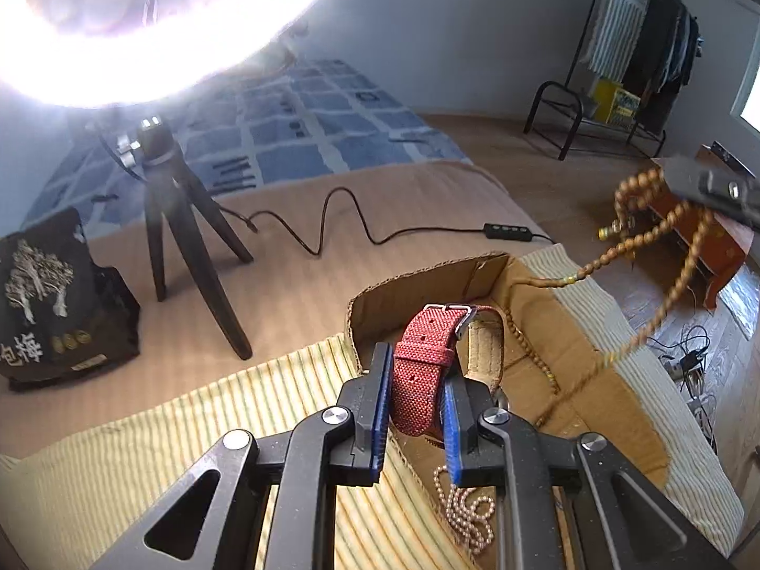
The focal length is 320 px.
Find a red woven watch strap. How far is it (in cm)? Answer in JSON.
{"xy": [423, 355], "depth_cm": 10.0}
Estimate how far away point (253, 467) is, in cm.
6.0
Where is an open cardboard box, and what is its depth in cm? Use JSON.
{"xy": [585, 361], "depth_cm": 24.0}
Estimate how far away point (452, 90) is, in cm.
158.0
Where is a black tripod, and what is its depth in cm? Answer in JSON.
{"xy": [187, 235], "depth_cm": 18.7}
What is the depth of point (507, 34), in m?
1.394
